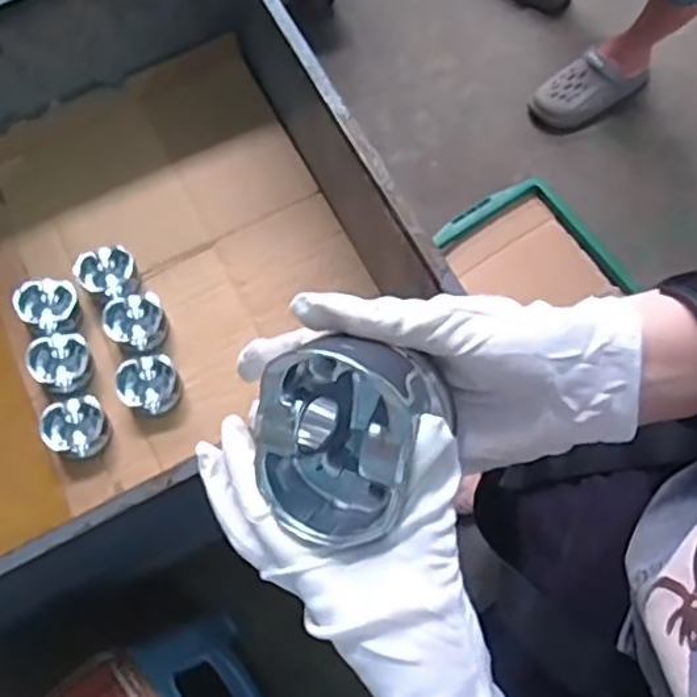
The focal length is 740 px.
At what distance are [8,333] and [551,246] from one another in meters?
0.995

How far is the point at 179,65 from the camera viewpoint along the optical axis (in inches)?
47.53

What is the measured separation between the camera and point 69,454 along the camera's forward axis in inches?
40.13

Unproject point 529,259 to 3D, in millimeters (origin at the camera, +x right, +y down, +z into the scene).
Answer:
(356, -175, 1454)

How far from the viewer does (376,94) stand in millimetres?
1747

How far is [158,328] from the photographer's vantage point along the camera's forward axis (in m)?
1.100

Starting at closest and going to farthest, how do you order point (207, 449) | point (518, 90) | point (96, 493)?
point (207, 449) < point (96, 493) < point (518, 90)

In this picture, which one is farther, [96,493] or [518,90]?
[518,90]

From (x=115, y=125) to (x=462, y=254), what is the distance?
0.679 meters

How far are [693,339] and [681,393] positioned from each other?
0.081 ft

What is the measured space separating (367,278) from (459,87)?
0.785 metres

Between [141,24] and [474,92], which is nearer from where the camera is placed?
[141,24]

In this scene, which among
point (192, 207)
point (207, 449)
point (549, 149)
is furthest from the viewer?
point (549, 149)

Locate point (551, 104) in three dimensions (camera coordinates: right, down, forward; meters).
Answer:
(0.446, -0.536, 1.621)

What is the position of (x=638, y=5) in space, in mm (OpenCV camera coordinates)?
(662, -782, 1685)

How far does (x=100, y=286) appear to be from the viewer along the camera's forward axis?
110.9cm

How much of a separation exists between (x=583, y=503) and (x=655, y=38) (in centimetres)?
138.8

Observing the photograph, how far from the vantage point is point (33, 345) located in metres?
1.060

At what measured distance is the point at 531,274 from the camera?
4.732 feet

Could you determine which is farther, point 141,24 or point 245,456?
point 141,24

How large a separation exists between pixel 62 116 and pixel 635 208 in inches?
43.63

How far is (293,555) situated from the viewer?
322 millimetres

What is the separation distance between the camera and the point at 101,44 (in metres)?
1.108
